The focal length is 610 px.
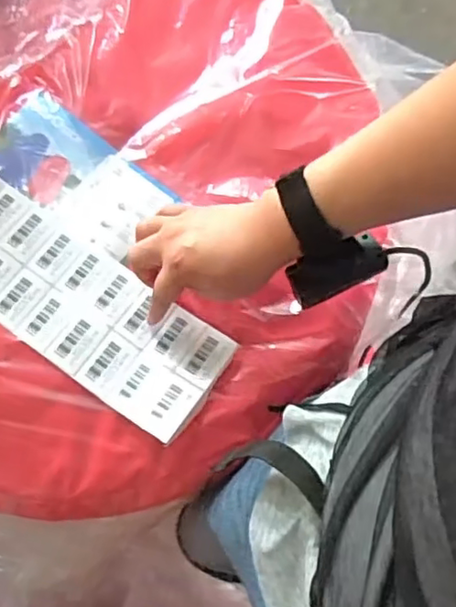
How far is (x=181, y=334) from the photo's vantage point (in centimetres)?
51.6

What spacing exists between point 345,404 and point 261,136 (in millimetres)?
274

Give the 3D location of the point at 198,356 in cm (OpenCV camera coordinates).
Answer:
(-2.5, 4.4, 50.9)

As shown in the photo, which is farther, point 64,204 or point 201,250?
point 64,204

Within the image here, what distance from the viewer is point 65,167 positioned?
0.56 meters

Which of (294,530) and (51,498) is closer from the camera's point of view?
(294,530)

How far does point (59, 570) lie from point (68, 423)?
5.51 inches

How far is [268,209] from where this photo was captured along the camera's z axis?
0.43m

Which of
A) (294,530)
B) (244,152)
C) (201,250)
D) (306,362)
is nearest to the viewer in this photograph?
(294,530)

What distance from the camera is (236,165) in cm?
56.1

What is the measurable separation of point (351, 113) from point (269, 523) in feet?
1.25

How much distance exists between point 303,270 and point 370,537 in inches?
9.32

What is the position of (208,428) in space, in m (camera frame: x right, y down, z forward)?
(-0.017, 0.101, 0.497)

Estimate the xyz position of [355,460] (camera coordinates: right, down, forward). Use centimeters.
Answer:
(6.1, 7.7, 30.5)

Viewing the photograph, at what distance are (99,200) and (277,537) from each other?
33.3 cm

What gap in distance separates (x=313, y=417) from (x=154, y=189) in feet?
0.89

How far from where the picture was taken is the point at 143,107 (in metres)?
0.58

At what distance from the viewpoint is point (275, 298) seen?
1.708 ft

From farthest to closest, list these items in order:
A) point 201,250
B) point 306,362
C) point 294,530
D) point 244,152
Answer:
point 244,152 > point 306,362 > point 201,250 > point 294,530

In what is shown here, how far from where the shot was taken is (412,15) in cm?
168.4

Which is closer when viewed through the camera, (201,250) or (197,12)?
(201,250)

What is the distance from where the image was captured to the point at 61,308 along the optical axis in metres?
0.51

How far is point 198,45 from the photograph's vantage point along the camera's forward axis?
1.946 ft
